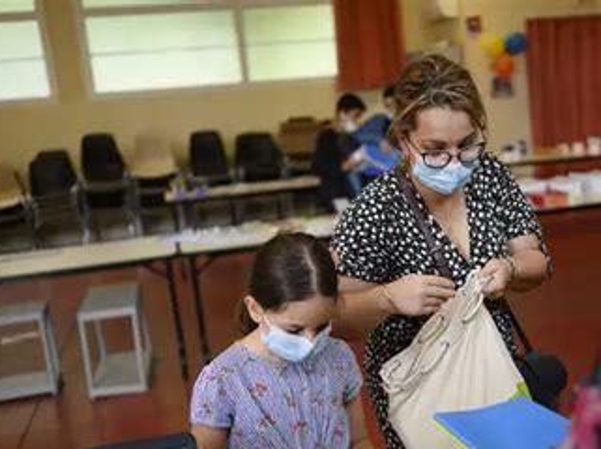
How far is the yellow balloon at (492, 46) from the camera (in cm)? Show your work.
Edges: (492, 32), (492, 58)
Real size ≈ 29.4 cm
Size in pixels = 58 - 32 = 26 px
Focal length ≈ 840 px
Distance from the camera = focal length * real size / size in pixels = 840 * 29.4 / 26 = 949.8 cm
